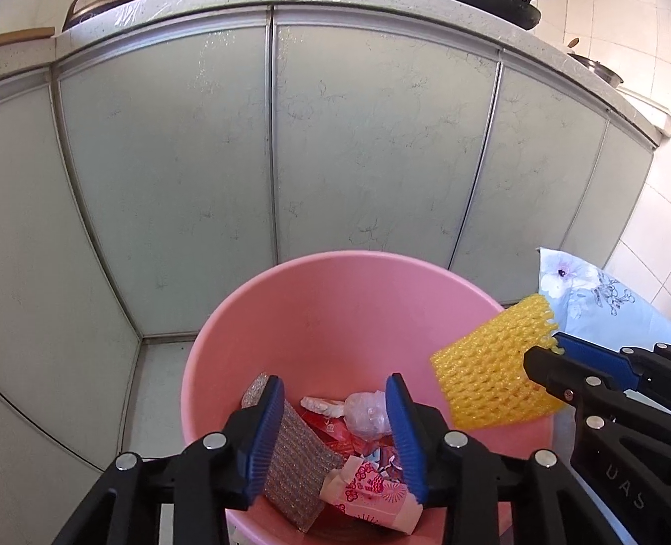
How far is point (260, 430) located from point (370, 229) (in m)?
0.549

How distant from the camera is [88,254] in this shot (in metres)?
0.459

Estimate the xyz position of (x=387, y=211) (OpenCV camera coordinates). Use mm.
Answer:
(100, -119, 585)

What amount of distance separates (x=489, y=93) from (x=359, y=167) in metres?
0.292

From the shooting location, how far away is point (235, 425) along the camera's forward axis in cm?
8.4

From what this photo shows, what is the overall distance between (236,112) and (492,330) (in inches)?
17.96

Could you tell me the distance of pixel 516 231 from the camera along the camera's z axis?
671 millimetres

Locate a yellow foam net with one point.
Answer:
[489,372]

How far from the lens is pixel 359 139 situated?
485mm

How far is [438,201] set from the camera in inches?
23.10

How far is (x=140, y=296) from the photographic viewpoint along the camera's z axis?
591mm

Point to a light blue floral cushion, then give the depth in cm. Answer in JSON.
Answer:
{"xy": [583, 286], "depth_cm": 24.0}

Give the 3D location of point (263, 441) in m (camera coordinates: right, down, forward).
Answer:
(-0.022, 0.050, 0.081)

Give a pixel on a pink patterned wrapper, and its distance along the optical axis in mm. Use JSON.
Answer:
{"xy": [374, 496], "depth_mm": 204}

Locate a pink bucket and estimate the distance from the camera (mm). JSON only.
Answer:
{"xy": [339, 258], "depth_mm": 242}

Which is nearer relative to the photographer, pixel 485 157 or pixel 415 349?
pixel 415 349

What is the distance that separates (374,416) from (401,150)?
0.434 m

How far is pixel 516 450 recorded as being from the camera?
142 mm

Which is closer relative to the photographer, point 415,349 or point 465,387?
point 465,387

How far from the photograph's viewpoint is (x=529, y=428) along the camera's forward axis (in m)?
0.142

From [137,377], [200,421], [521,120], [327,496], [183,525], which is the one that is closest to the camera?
[183,525]
